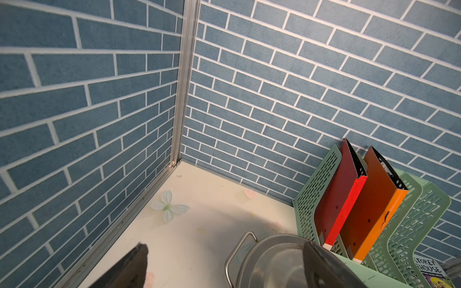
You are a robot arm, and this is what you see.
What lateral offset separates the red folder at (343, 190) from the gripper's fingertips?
right by 29.5 cm
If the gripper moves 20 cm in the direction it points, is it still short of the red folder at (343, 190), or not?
yes
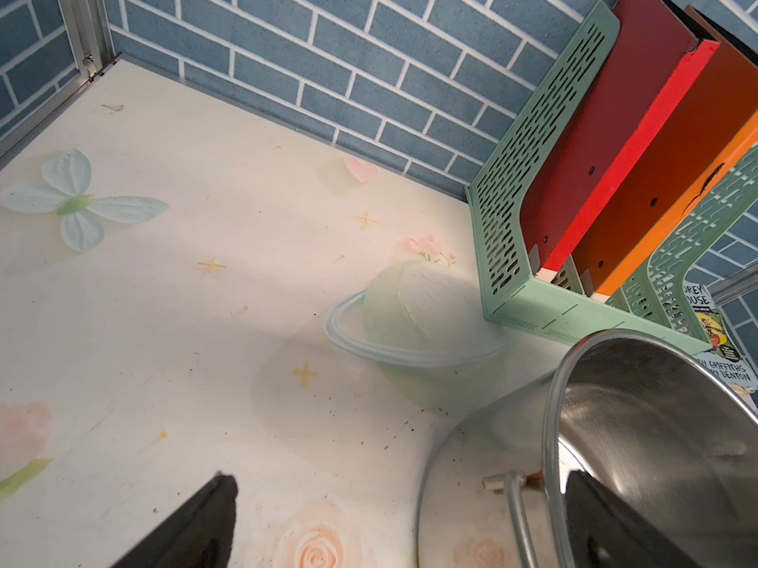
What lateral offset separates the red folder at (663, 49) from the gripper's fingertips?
right by 20.6 cm
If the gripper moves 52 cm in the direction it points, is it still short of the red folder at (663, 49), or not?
no
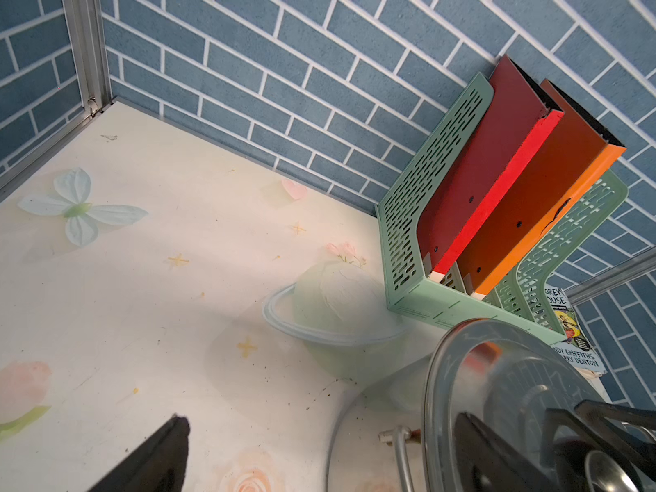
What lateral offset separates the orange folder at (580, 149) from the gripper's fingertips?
right by 27.8 cm
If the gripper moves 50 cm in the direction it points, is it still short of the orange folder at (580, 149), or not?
no
